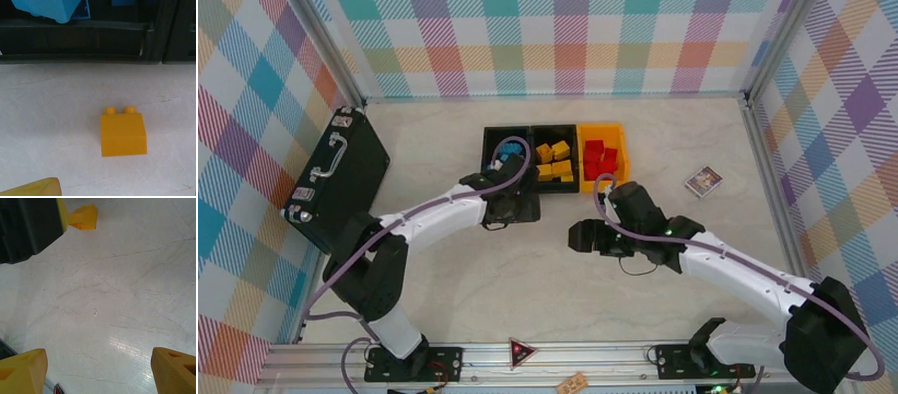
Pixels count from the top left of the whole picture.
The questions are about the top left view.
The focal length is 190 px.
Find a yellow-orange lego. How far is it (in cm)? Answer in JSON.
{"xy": [123, 133], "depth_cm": 13.1}
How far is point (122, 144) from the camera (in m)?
0.129
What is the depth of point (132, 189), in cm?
16.2
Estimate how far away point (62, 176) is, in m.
0.156
